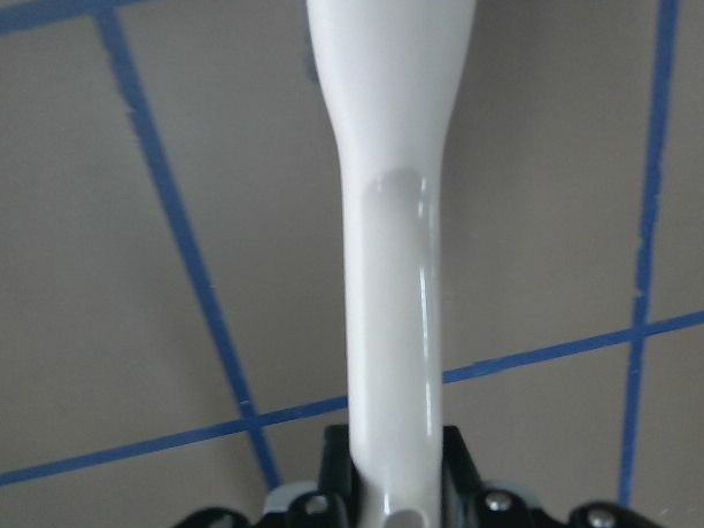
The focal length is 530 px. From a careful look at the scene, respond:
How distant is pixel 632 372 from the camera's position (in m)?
0.33

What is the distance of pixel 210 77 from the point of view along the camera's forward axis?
233 millimetres

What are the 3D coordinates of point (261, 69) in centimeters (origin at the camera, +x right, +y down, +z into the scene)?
(-4.0, -8.6, 23.3)

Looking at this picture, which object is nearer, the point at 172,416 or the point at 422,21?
the point at 422,21

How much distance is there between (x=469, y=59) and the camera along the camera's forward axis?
240mm

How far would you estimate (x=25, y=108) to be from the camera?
0.765ft

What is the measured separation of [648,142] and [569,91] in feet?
0.17

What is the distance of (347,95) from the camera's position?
0.424 ft

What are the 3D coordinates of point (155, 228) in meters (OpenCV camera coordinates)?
(-0.097, -0.017, 0.264)

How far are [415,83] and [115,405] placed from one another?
27.2cm

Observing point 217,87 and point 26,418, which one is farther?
point 26,418

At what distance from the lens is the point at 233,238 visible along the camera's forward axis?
27.0 centimetres

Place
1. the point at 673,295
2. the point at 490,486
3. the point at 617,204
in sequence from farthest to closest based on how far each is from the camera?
the point at 673,295, the point at 617,204, the point at 490,486

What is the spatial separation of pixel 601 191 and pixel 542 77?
7.0 cm

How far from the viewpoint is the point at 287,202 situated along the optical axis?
10.37 inches

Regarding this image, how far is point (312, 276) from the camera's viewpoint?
0.929 ft

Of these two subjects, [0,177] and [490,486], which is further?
[0,177]

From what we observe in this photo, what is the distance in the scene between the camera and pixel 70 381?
0.30m

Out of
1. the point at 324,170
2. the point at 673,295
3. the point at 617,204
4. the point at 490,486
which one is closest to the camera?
the point at 490,486

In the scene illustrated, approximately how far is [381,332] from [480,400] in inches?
8.85

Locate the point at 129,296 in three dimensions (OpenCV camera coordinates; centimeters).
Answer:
(-11.7, 1.7, 28.0)

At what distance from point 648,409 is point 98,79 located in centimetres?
37.3

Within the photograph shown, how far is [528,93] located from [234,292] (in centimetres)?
17.8
